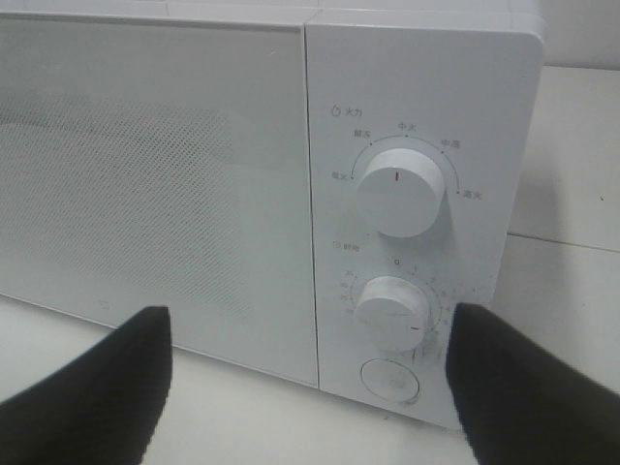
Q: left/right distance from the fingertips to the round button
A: right 5.2 centimetres
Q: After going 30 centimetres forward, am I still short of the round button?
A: no
